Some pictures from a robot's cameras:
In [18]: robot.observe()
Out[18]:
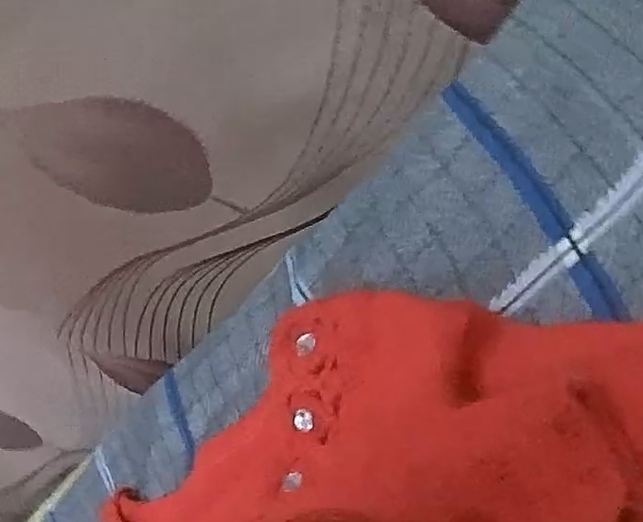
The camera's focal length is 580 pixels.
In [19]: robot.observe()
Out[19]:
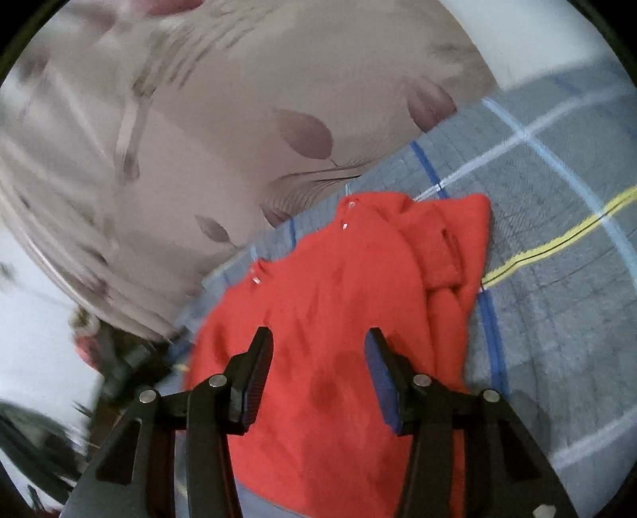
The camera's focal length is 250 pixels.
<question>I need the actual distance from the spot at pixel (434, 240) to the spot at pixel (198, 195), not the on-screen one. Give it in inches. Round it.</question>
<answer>~15 inches</answer>
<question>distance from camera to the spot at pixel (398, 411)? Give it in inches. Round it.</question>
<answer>~3 inches</answer>
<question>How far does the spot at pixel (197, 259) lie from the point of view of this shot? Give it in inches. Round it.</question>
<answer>~20 inches</answer>
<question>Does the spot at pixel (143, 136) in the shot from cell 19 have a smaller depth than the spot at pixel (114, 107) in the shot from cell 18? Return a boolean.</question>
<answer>false</answer>
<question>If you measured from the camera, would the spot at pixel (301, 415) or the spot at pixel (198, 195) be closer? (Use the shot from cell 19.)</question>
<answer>the spot at pixel (301, 415)</answer>
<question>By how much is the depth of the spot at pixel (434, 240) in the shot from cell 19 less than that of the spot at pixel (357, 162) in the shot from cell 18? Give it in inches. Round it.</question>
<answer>4 inches</answer>
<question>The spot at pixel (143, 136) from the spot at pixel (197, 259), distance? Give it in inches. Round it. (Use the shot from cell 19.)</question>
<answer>~12 inches</answer>
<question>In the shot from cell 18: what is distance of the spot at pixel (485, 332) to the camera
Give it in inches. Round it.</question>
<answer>~6 inches</answer>
